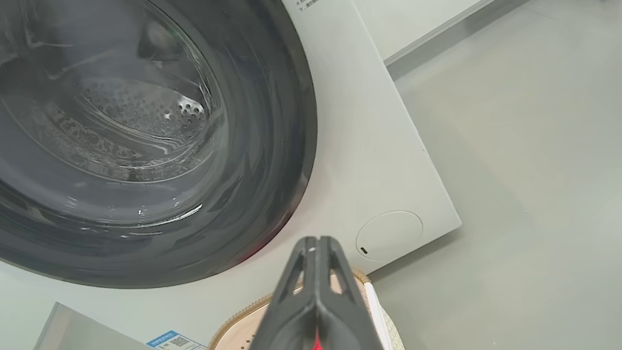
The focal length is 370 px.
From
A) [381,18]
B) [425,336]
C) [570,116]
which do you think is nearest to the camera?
[425,336]

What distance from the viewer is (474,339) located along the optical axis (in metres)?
0.48

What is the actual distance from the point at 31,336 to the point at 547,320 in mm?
1378

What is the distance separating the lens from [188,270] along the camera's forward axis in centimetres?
52.6

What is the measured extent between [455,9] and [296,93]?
2.700 feet

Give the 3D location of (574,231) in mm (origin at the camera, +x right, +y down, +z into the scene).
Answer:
(397, 83, 519)

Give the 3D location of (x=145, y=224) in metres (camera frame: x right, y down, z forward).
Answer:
(-0.234, 0.071, 0.525)

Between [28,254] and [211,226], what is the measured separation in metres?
0.26

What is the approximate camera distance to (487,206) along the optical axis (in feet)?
2.11

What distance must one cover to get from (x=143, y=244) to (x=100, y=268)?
7.9cm

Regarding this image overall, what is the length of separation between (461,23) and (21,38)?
110.4 centimetres

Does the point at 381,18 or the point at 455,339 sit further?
the point at 381,18

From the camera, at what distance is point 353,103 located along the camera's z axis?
464 millimetres

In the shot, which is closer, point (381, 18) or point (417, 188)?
point (417, 188)

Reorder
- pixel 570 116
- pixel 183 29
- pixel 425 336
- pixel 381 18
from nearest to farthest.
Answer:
pixel 183 29 < pixel 425 336 < pixel 570 116 < pixel 381 18

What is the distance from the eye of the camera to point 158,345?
0.66 meters

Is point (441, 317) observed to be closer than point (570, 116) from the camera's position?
Yes

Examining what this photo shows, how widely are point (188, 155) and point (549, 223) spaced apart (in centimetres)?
55.0

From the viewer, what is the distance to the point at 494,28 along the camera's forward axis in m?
1.08

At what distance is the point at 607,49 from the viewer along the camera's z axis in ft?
2.49

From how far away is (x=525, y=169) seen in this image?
0.66 meters

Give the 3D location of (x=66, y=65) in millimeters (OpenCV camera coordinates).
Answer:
(-276, -122, 450)

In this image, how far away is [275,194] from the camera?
1.584ft
